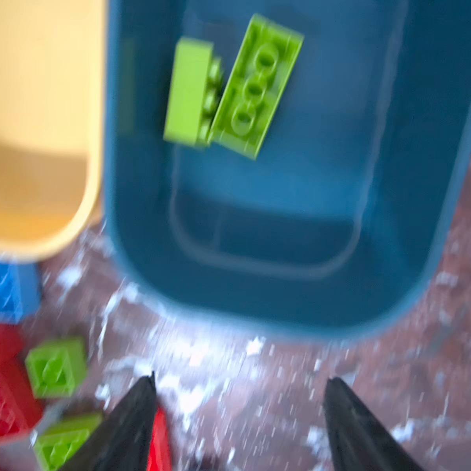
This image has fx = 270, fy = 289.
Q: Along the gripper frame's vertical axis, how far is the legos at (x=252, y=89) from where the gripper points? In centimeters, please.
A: 9.0 centimeters up
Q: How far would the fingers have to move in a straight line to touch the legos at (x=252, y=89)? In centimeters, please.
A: roughly 14.7 centimeters
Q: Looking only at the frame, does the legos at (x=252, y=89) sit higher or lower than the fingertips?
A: higher
